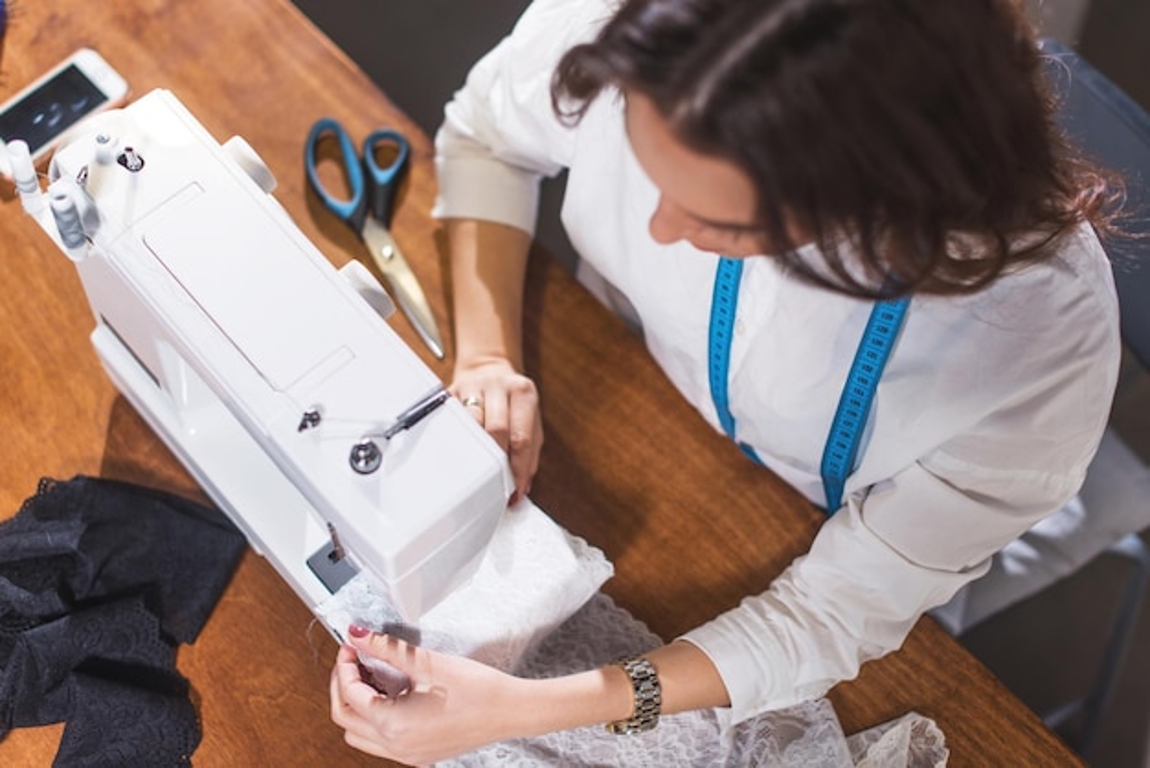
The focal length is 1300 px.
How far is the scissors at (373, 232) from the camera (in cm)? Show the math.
Opposite edges: (398, 132), (437, 359)
Physical size parallel to the image plane: about 25.2 cm
Size in the image = sqrt((437 - 398)^2 + (359 - 132)^2) = 230 px
Distance = focal length * physical size / size in the image = 1300 * 25.2 / 230 = 142.4 cm
